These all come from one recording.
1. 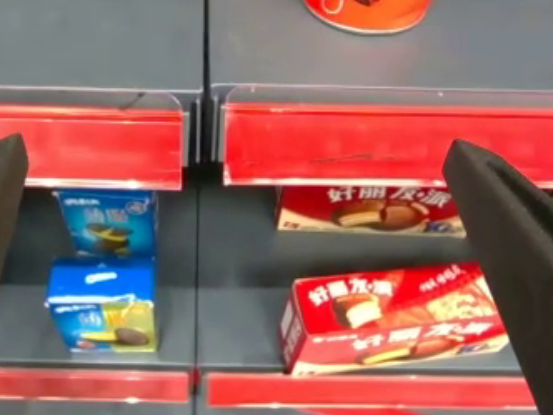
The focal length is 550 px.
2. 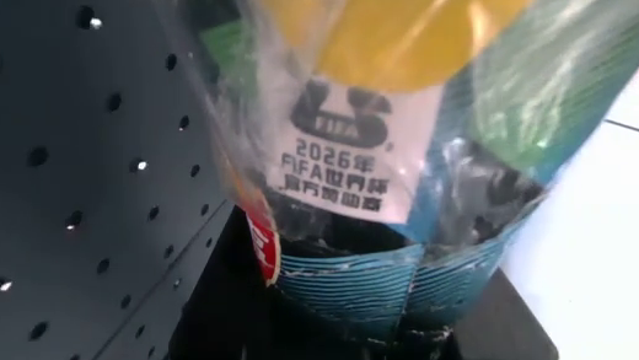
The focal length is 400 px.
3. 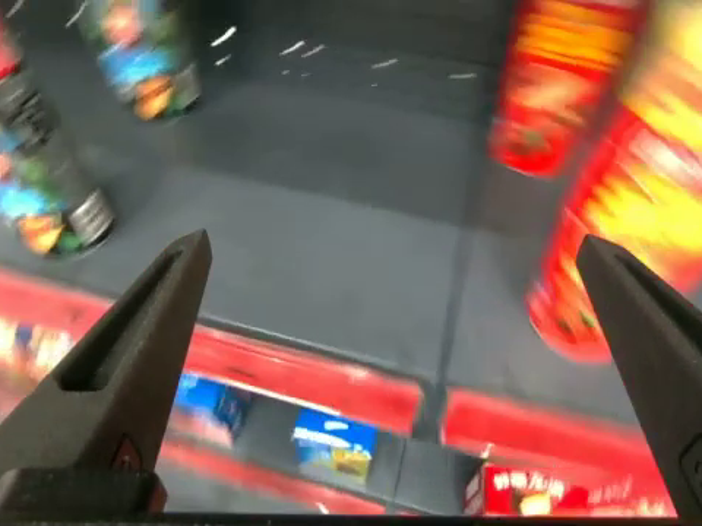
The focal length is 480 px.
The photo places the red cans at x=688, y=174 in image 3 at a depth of 8.4 inches.
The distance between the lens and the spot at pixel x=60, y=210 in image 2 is 4.1 inches.
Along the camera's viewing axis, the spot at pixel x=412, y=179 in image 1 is 10.7 inches out.
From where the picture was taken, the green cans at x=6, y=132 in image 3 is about 11.3 inches away.
